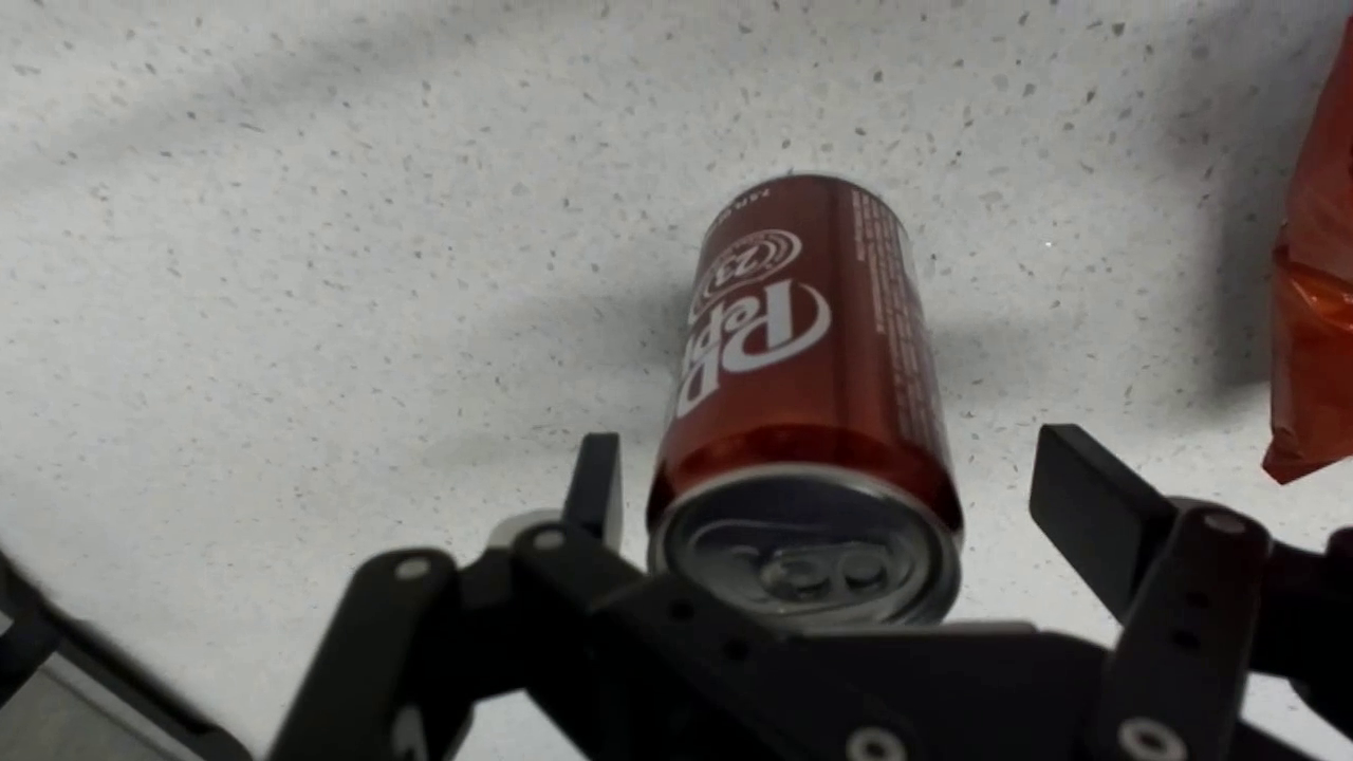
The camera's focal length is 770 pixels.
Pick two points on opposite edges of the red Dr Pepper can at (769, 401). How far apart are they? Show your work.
Actual size ≈ 5.0 cm
Edges: (672, 401), (939, 401)
Size in the image = 939 - 672 = 267 px
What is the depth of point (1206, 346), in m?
0.21
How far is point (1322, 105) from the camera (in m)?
0.15
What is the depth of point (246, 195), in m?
0.22
